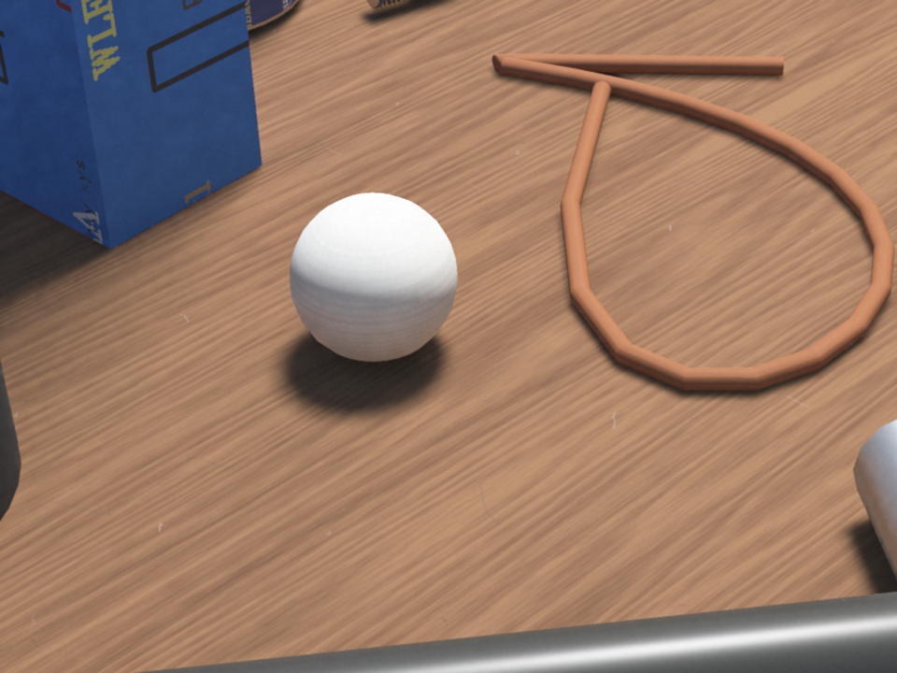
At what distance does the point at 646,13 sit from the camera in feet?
1.993

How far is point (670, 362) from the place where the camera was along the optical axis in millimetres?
450

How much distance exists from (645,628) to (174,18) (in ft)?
0.728

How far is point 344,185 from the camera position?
52.9cm

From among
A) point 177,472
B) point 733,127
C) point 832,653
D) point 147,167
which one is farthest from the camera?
point 733,127

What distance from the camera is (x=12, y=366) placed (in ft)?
1.530

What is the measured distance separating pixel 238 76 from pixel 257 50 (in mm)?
81

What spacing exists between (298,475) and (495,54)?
0.635 feet

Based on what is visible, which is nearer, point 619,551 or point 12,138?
point 619,551

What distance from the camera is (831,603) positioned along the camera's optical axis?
356mm

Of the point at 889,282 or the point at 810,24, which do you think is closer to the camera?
the point at 889,282

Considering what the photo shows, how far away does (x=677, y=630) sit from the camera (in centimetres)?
35.0

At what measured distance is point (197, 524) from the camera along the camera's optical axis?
417 mm

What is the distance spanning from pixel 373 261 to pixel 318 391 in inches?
1.47

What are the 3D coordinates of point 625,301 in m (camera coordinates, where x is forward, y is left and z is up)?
(0.480, -0.044, 0.009)

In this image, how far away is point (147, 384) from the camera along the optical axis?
1.505 feet

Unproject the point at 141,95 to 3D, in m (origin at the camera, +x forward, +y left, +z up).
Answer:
(0.494, 0.079, 0.062)

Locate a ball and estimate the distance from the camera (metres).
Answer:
(373, 277), 0.436 metres
